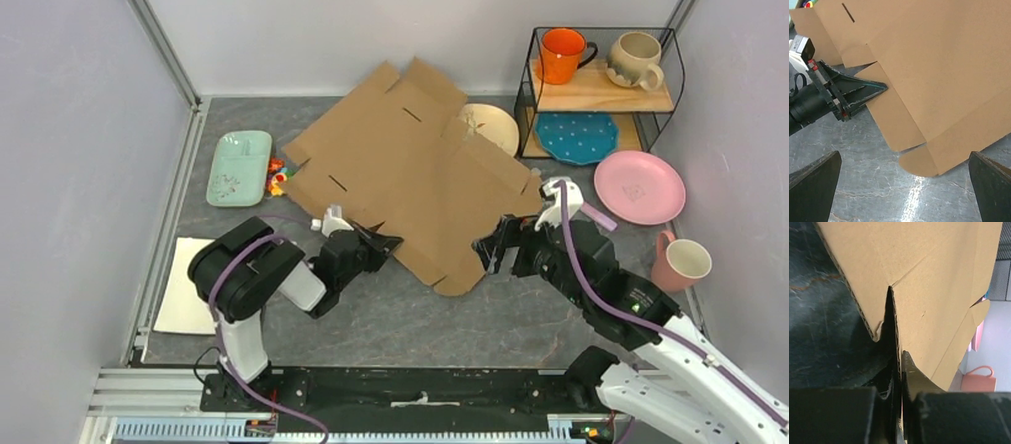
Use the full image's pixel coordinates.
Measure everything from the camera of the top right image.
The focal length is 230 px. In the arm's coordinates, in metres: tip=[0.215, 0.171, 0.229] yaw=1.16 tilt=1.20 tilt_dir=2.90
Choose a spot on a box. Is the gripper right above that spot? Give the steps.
Box: pixel (967, 60)
Spot straight below the gripper: (961, 177)
Error right in the image ~ 0.027 m
Error up in the image ~ 0.180 m
Image right, in the arm's axes = (cos(yaw), sin(yaw)) = (cos(1.16), sin(1.16)) = (0.399, 0.917)
Image up, in the arm's axes = (-sin(yaw), cos(yaw)) = (-0.917, 0.399)
Move = error right * image right + error up * image up = 0.027 * (0.399, 0.917) + 0.180 * (-0.917, 0.399) = (-0.154, 0.097) m
Target = tip + move = (0.215, 0.171) + (-0.154, 0.097) = (0.061, 0.268) m
Length of the move = sqrt((-0.154)**2 + 0.097**2) = 0.182 m
Lined up (within 0.02 m)? 0.182 >= 0.02, so no
